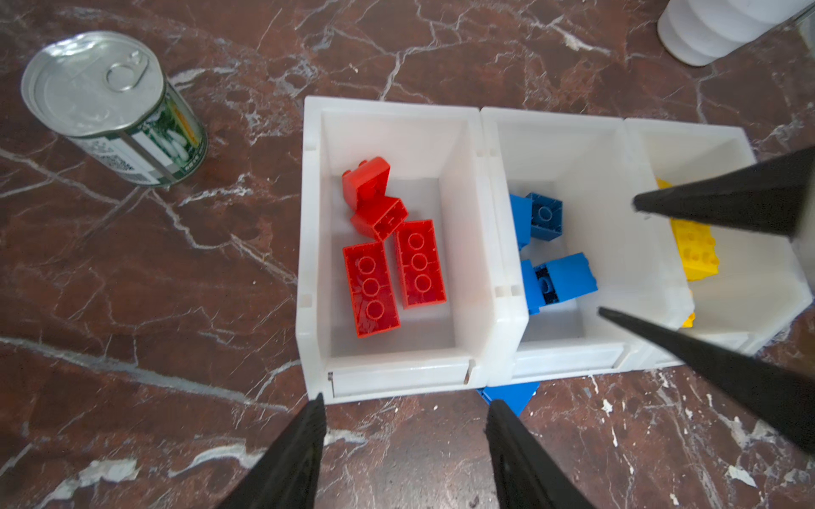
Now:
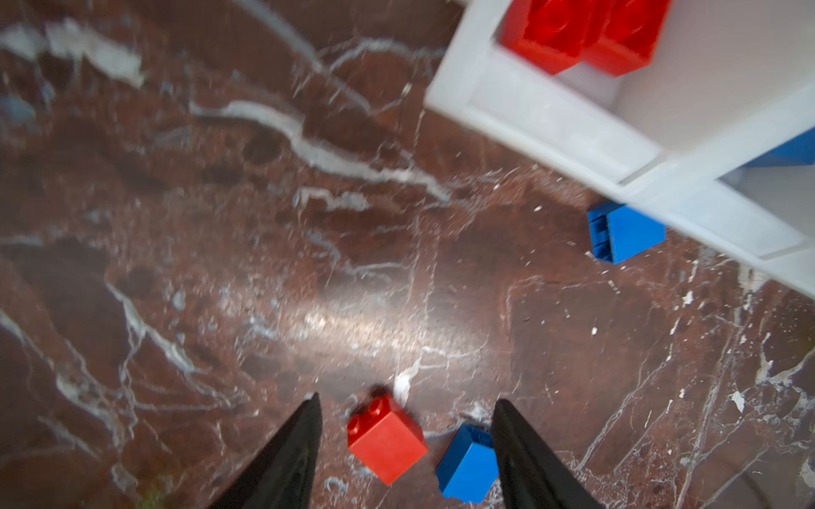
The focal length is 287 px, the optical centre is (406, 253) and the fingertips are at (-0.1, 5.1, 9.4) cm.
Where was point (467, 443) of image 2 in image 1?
out of view
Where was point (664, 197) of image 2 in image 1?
[497, 377]
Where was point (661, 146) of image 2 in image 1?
[469, 355]
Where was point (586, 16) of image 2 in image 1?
[392, 299]
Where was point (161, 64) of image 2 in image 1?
[149, 456]
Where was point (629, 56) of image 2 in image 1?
[433, 302]
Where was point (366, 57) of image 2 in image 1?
[277, 378]
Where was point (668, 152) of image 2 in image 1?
[475, 358]
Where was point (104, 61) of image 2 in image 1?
[113, 475]
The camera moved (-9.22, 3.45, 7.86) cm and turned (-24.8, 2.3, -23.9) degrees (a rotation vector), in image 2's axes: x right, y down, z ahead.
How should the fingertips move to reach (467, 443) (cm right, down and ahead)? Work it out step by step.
Same point in image 1: out of view, so can't triangulate
Estimated depth ≈ 18.3 cm
Right of the camera ≈ 4.0 cm
Down from the camera ≈ 11.4 cm
From the fingertips = (right, down, depth) − fingertips = (4.0, 11.4, 18.3) − (-0.1, 5.1, 9.4) = (4.1, 6.3, 8.9) cm
Would closing now pinch that exact spot? no
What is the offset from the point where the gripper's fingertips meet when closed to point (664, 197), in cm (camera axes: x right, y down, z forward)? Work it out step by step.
Same point in image 1: (497, 377)
Lens distortion: small
Without the rotation = (497, 377) rotated by (24.8, -2.3, 23.9) degrees = (449, 269)
Parallax in x = 449 − 664 = -215 px
Pixels from centre = 449 − 406 = 43 px
Depth = (focal length × move right − pixels from centre × move ahead) ÷ parallax = (287 × (-9.22) − 43 × 7.86) ÷ (-215) = (-2646.14 − 337.98) ÷ (-215) = -2984.12 ÷ (-215) = 13.9 cm
Right of the camera ≈ 12.6 cm
Down from the camera ≈ -2.6 cm
From the fingertips = (right, down, depth) − fingertips = (12.6, -2.6, 13.9) − (-0.1, 5.1, 9.4) = (12.7, -7.7, 4.5) cm
Would closing now pinch that exact spot? no
